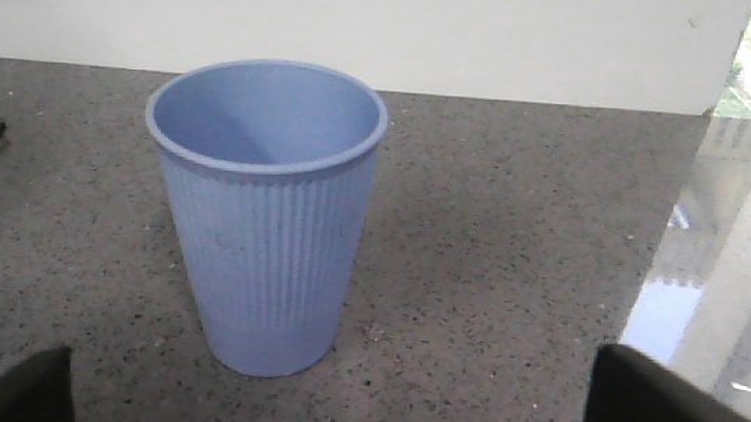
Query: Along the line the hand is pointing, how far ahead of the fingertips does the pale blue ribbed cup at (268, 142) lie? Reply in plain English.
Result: Along the gripper's pointing direction, the pale blue ribbed cup at (268, 142) lies ahead of the fingertips by 6.7 inches.
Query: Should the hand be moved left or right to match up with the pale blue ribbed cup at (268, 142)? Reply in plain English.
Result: To center on the pale blue ribbed cup at (268, 142), the arm must translate left.
